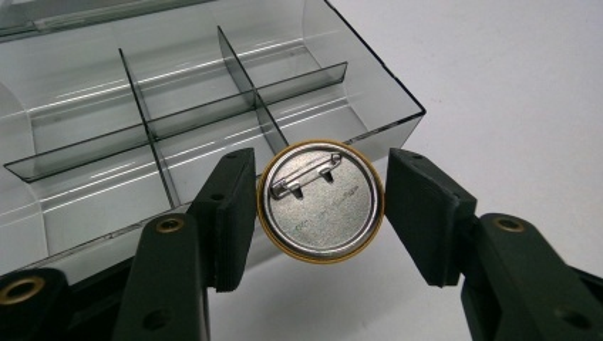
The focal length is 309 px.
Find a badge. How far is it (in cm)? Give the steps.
Location: (320, 200)
Opposite edges: (258, 201), (383, 201)
Apparent size = 383 - 258 = 125 px
Physical size ≈ 4.0 cm
Distance = focal length * physical size / apparent size = 309 * 4.0 / 125 = 9.9 cm
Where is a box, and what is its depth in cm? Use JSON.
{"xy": [176, 133], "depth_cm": 17.0}
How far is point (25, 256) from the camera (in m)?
0.136
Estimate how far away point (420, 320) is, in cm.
13.8
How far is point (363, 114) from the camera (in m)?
0.187
